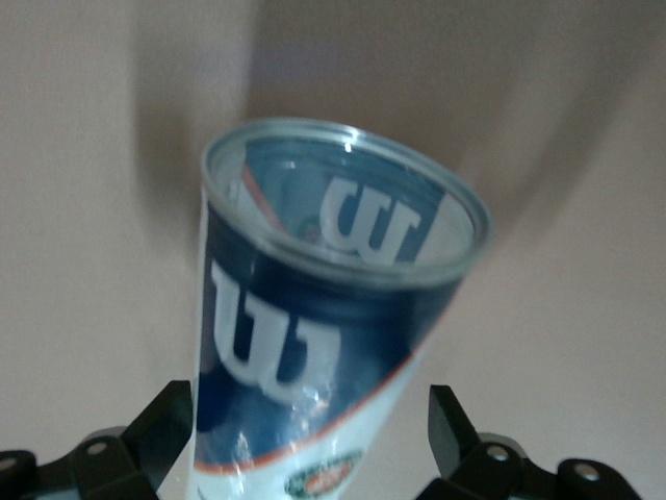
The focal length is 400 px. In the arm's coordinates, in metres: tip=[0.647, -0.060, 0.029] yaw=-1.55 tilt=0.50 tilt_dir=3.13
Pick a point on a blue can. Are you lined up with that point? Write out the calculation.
Blue can: at (340, 239)
Going straight down, the gripper lands at: (311, 407)
Error right in the picture ~ 0.013 m
Error up in the picture ~ 0.068 m
Picture right, in the arm's axes = (cos(yaw), sin(yaw)) = (cos(-1.55), sin(-1.55)) = (0.021, -1.000)
Picture up, in the arm's axes = (-sin(yaw), cos(yaw)) = (1.000, 0.021)
Move = error right * picture right + error up * picture up = 0.013 * (0.021, -1.000) + 0.068 * (1.000, 0.021) = (0.068, -0.012) m
Target = tip + move = (0.647, -0.060) + (0.068, -0.012) = (0.715, -0.072) m
Length of the move = sqrt(0.068**2 + (-0.012)**2) = 0.069 m
Lined up (within 0.02 m)? 0.069 >= 0.02, so no
